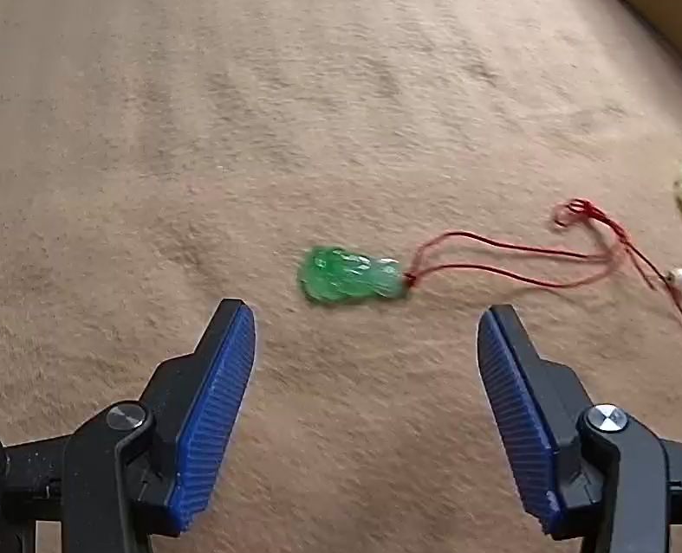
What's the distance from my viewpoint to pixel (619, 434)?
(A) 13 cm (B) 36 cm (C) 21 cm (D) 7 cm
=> D
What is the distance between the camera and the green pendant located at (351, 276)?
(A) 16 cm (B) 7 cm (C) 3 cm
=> A
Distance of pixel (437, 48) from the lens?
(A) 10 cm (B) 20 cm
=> B
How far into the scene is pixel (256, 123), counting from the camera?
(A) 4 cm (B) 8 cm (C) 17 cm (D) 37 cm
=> C
